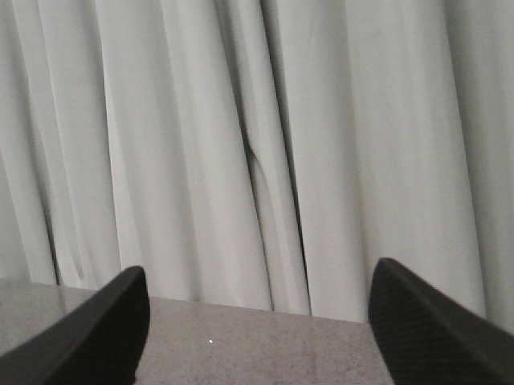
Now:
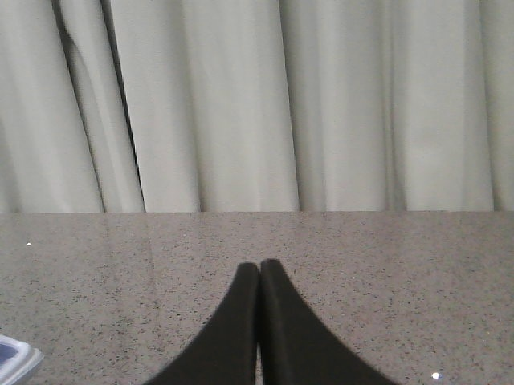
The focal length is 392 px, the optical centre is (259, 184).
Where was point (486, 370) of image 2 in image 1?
out of view
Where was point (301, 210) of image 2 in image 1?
hidden
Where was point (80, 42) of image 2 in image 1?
[262, 156]
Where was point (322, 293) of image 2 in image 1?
out of view
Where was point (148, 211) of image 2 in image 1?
[314, 315]
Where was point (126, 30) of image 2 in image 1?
[303, 147]
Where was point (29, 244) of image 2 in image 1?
[211, 342]
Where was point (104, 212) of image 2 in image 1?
[273, 312]
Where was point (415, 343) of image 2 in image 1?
out of view
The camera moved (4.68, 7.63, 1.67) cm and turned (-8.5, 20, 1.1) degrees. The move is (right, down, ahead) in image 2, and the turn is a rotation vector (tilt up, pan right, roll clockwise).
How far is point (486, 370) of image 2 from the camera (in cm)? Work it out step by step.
Match in image 1: out of view, so can't triangulate
Depth by eye ~ 30.1 cm
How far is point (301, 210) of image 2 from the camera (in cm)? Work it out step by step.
Match in image 1: hidden, so can't triangulate
Depth by eye ~ 64.1 cm
